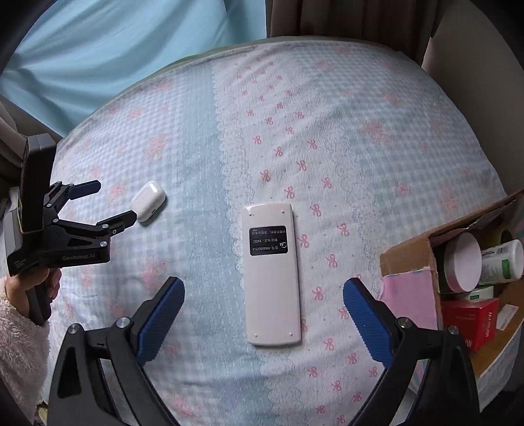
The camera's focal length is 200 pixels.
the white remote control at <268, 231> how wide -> 2.2 inches.
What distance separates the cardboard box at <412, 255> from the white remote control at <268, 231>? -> 5.7 inches.
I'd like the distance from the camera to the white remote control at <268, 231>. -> 8.4 inches.
